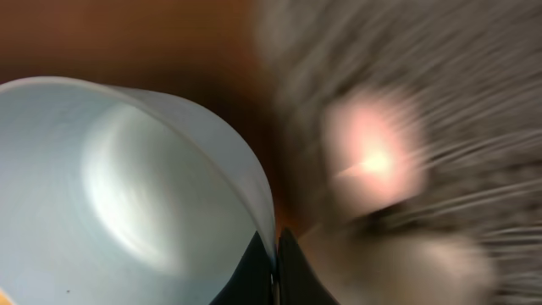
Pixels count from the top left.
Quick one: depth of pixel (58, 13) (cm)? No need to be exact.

Somewhere near 33 cm.

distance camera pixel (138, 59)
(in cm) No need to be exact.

It's roughly 33 cm from the lens.

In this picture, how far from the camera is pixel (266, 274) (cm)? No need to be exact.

Depth: 7 cm.

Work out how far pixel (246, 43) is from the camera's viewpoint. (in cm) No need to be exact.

It's 37 cm away.

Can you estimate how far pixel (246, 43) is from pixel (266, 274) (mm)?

roughly 352 mm

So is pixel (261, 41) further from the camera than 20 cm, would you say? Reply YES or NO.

YES

